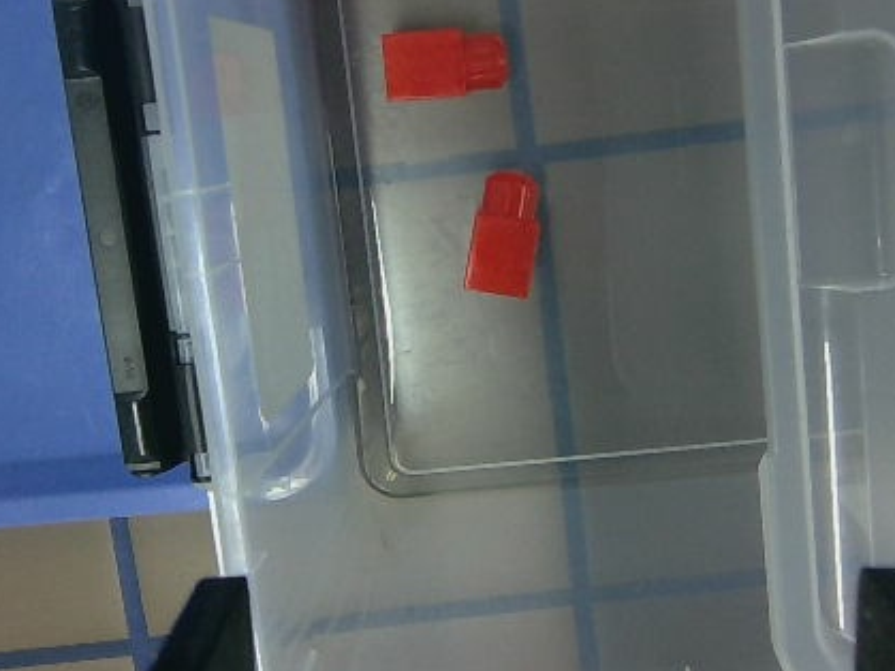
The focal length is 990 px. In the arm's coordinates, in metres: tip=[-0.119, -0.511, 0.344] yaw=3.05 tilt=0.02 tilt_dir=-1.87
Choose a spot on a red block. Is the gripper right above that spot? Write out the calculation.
Red block: at (505, 238)
Going straight down, the gripper lands at: (500, 298)
Error right in the image ≈ 0.003 m
Error up in the image ≈ 0.028 m
Image right, in the arm's axes = (cos(yaw), sin(yaw)) = (cos(3.05), sin(3.05)) = (-0.996, 0.091)
Image up, in the arm's axes = (-sin(yaw), cos(yaw)) = (-0.091, -0.996)
Move = error right · image right + error up · image up = 0.003 · (-0.996, 0.091) + 0.028 · (-0.091, -0.996) = (-0.006, -0.028) m
Target = tip + move = (-0.119, -0.511) + (-0.006, -0.028) = (-0.125, -0.539) m
Distance to move = √((-0.006)² + (-0.028)²) = 0.029 m
Lined up (within 0.02 m)? 0.029 ≥ 0.02, so no
